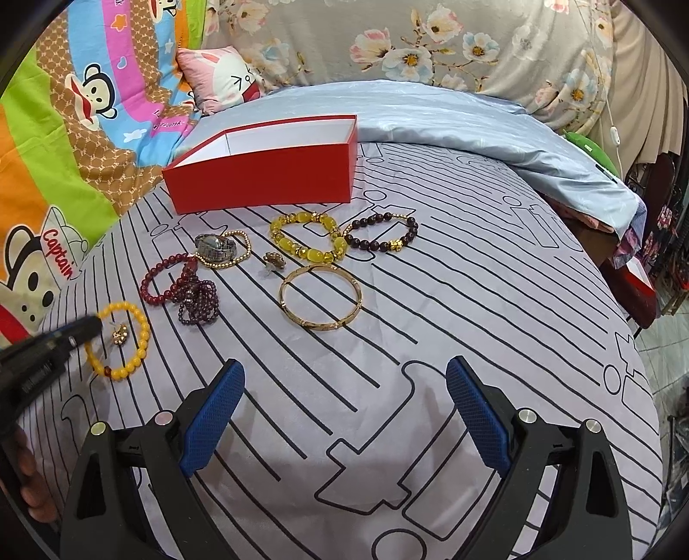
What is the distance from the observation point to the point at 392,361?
150 mm

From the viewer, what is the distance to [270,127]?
0.360 m

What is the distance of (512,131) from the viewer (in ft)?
1.676

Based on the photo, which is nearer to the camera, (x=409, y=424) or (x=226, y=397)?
(x=226, y=397)

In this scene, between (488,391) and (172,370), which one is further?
(172,370)

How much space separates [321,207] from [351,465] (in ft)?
0.759

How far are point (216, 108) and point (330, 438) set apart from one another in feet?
3.535

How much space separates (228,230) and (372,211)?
146 mm

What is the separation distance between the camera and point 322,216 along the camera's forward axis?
0.781 feet

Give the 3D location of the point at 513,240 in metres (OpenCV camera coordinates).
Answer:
(0.161, -0.048, 0.219)

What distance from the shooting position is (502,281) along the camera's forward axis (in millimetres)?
186

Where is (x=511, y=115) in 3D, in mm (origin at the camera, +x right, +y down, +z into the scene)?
(648, -683, 729)

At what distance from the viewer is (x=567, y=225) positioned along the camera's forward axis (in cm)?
42.5

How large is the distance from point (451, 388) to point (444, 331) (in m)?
0.055

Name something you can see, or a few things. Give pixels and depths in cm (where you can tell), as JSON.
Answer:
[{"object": "dark bead bracelet", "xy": [383, 232]}, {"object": "small gold ornament", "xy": [274, 259], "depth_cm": 19.9}, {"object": "dark garnet bracelet", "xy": [198, 297]}, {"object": "chunky yellow bracelet", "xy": [308, 237]}, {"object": "cartoon blanket", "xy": [64, 172]}, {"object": "open red box", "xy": [267, 176], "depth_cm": 24.8}]

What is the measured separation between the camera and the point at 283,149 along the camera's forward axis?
225 millimetres

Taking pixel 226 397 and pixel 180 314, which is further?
pixel 180 314

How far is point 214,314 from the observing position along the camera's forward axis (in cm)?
17.3
